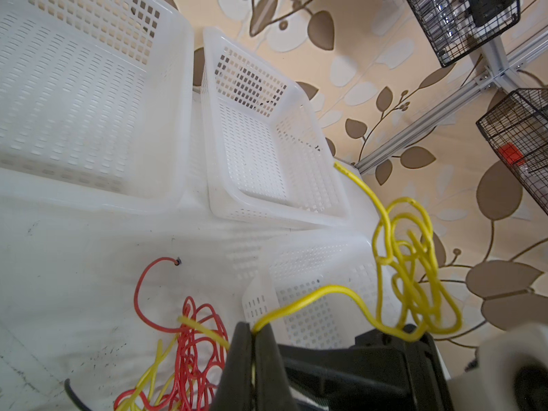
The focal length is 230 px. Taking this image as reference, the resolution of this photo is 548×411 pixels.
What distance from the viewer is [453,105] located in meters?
0.702

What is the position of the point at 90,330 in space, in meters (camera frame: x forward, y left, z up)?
(0.198, 0.171, -0.109)

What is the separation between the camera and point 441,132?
739 millimetres

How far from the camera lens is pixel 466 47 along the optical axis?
1.229 feet

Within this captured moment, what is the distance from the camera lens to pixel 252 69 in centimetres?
47.5

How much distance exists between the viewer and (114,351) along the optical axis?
20.3 cm

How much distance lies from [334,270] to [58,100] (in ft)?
1.575

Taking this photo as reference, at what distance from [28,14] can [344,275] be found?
61.0 cm

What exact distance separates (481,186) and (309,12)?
602 mm

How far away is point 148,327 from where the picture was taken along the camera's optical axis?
0.229m

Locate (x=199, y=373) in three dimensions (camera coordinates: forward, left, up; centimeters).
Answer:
(23.6, 8.0, -16.6)

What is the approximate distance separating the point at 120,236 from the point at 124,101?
0.202 meters

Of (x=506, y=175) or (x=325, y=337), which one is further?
(x=506, y=175)

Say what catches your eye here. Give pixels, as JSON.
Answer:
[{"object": "yellow cable", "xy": [317, 294]}, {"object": "red cable", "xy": [138, 291]}]

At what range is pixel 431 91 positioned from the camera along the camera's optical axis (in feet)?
2.217

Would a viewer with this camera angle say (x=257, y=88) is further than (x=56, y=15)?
Yes

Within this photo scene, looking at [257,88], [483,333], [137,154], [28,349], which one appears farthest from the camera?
[483,333]

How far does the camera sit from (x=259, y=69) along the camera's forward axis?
480 mm
